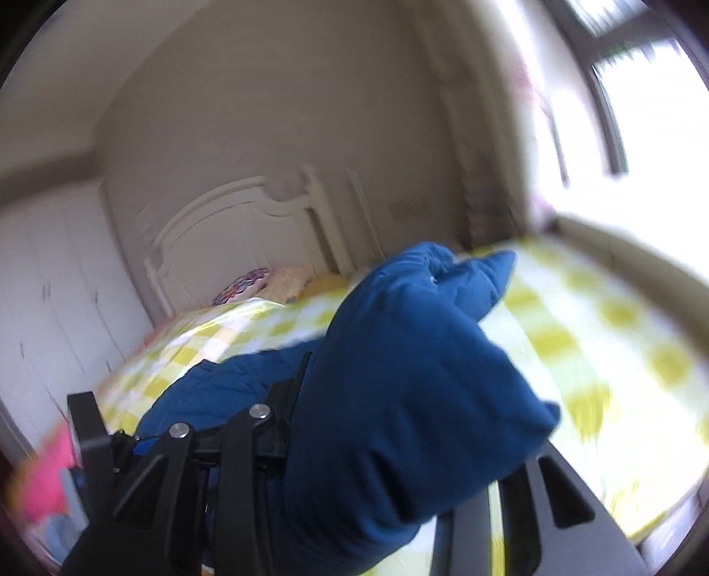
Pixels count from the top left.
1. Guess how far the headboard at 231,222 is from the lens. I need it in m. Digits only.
1.370
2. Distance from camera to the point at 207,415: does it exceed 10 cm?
Yes
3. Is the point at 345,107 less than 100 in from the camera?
Yes
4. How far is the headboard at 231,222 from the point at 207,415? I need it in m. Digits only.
1.290
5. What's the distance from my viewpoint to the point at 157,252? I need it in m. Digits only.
1.595
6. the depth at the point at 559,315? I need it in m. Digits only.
0.303
